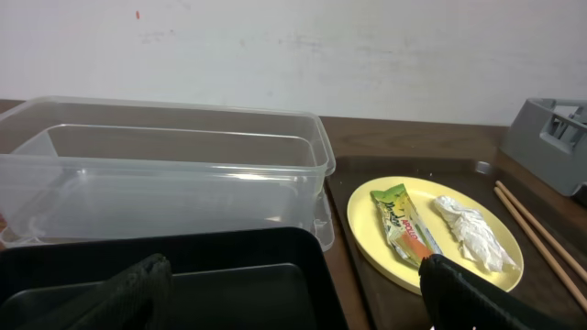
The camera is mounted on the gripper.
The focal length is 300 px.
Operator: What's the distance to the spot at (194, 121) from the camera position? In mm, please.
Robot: Approximately 357 millimetres.
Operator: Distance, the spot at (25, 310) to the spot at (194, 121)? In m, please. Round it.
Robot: Approximately 0.23 metres.
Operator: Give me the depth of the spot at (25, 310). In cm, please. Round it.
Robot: Approximately 23 centimetres.
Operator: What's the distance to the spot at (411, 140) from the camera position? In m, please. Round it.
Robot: Approximately 0.56 metres.
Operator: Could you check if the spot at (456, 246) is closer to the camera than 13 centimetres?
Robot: No.
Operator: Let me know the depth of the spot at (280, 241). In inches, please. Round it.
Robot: Approximately 11 inches.
